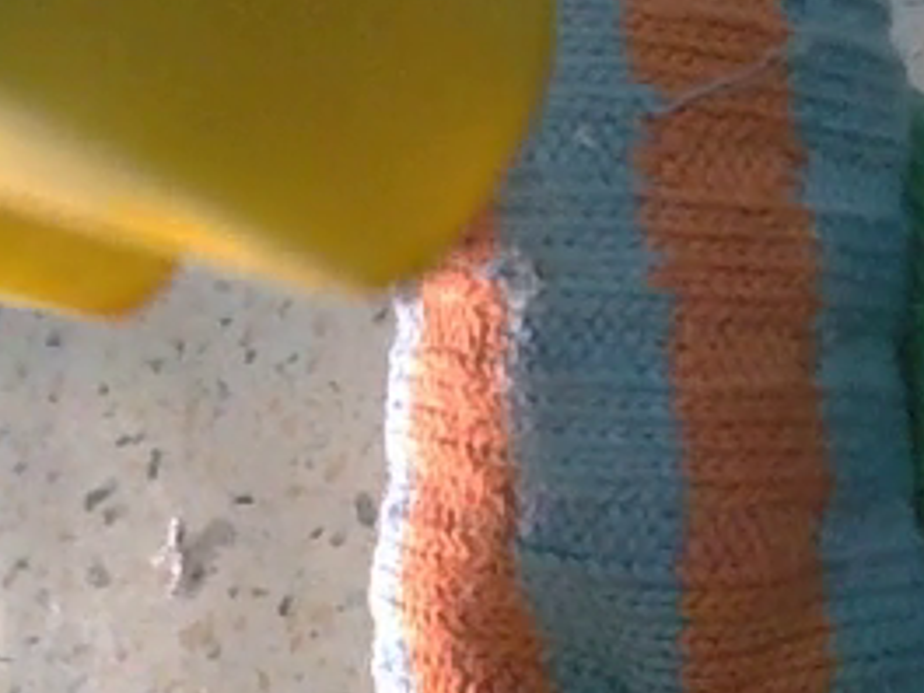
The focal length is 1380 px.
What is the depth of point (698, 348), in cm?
8.8
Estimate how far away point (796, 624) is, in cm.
8.8
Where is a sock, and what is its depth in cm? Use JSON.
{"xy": [645, 537], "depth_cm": 8.5}
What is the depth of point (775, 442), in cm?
8.9
